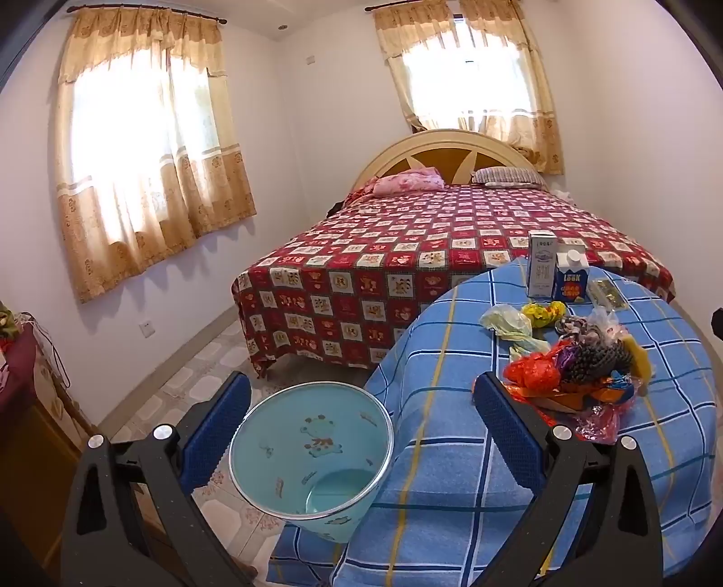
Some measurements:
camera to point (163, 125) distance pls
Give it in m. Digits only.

1.18

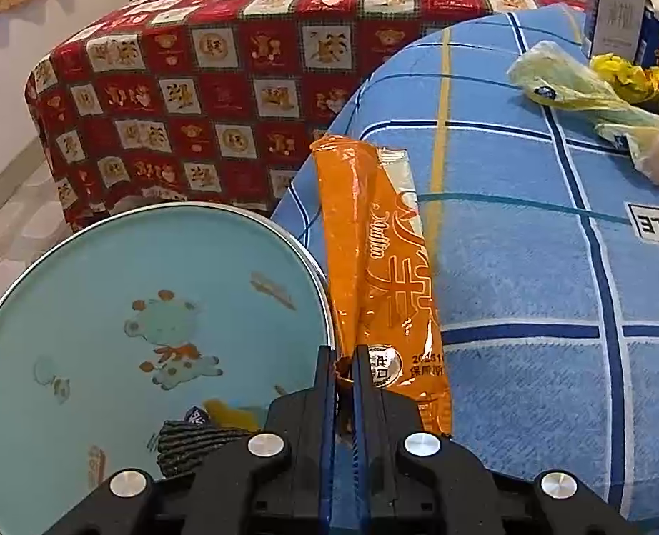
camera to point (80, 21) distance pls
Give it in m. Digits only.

1.68

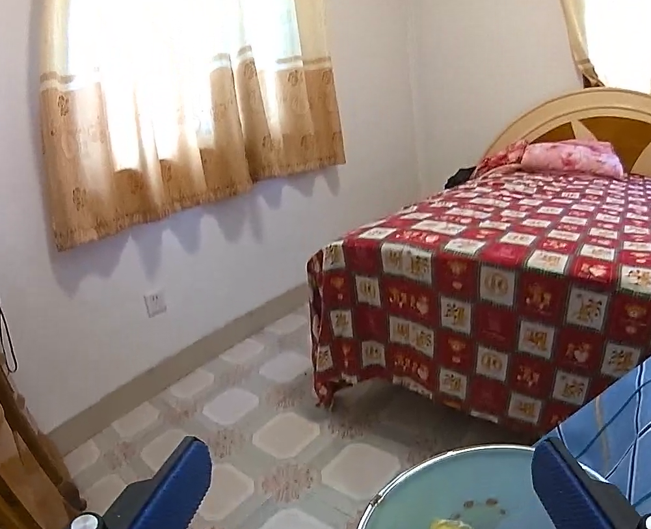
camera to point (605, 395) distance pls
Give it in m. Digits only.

0.40

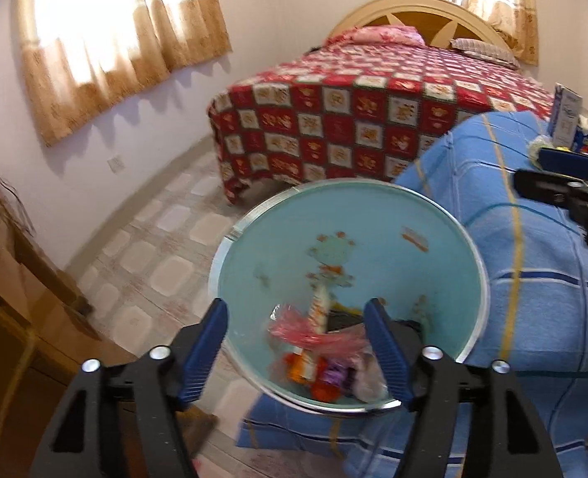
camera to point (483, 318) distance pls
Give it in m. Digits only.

0.13

